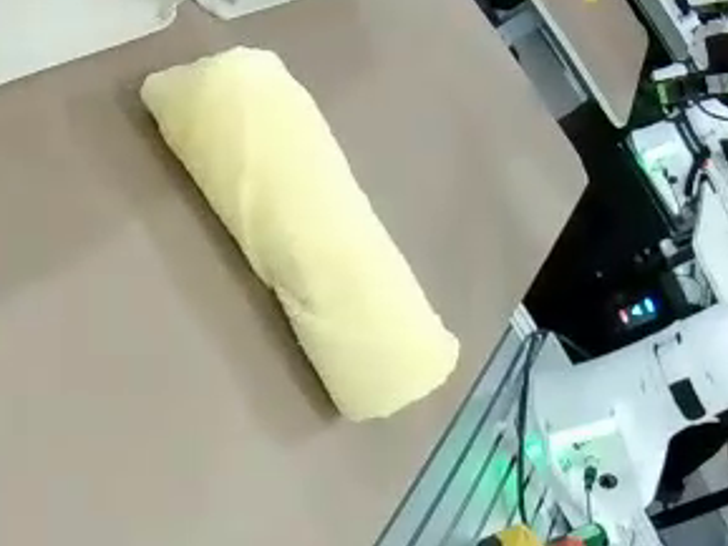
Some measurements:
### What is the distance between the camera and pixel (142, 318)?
approx. 431 mm

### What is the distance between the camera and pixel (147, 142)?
approx. 494 mm

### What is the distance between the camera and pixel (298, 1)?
approx. 719 mm

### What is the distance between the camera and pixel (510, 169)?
approx. 916 mm

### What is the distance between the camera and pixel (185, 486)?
approx. 403 mm

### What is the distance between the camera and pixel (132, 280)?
approx. 435 mm

